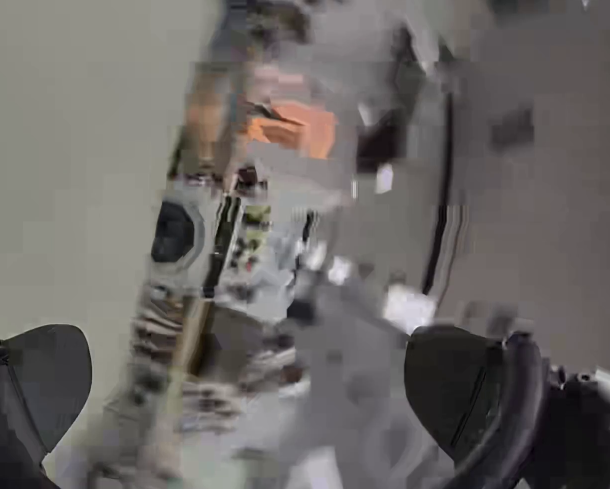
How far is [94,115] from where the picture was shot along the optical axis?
354 mm

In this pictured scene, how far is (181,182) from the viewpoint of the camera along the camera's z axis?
1.395 metres

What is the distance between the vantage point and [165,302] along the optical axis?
1.444 metres

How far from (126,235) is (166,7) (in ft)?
2.040

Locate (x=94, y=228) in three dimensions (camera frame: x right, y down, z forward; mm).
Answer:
(-457, -17, 504)

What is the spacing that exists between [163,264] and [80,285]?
918 mm

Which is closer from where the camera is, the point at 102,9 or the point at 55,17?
the point at 55,17

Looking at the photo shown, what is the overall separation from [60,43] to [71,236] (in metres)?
0.361

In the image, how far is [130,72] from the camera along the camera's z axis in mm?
401

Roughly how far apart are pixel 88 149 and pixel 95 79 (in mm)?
131

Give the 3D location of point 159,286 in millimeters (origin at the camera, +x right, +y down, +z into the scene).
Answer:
(-772, 253, 1401)

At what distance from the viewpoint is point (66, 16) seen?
0.185m

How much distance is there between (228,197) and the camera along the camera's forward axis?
4.724 feet

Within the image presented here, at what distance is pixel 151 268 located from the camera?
54.79 inches

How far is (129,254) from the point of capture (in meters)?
0.782

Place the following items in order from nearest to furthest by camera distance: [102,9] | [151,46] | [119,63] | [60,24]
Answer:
[60,24]
[102,9]
[119,63]
[151,46]

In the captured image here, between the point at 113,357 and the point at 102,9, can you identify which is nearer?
the point at 102,9

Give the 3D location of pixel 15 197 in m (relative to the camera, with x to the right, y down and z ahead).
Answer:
(-0.381, -0.042, 0.236)

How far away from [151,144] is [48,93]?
0.437 m

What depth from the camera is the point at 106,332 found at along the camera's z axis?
0.792m

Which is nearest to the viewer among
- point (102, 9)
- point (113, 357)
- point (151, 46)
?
point (102, 9)

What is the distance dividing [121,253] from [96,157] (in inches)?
15.12
